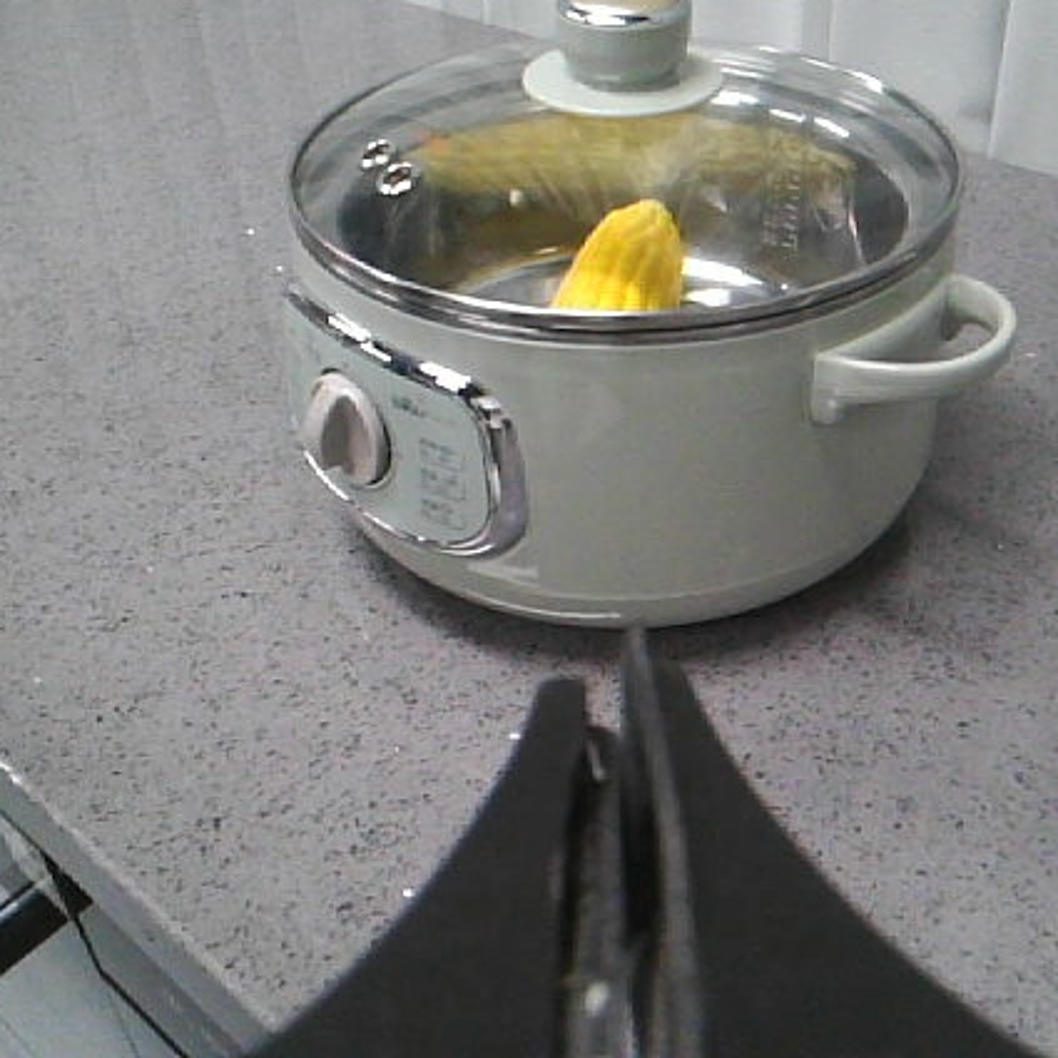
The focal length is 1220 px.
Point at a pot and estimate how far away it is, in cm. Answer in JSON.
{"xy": [680, 461], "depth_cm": 37.2}
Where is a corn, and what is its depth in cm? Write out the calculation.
Position in the image: (631, 260)
Edge pixels: (576, 255), (683, 255)
Size in pixels = 683 - 576 = 107 px
Real size ≈ 4.2 cm
Depth = focal length · real size / size in pixels = 1220 · 4.2 / 107 = 47.9 cm
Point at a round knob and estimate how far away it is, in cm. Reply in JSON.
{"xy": [342, 434], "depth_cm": 40.4}
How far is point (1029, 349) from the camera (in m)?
0.590
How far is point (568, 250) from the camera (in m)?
0.494
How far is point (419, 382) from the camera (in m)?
0.371
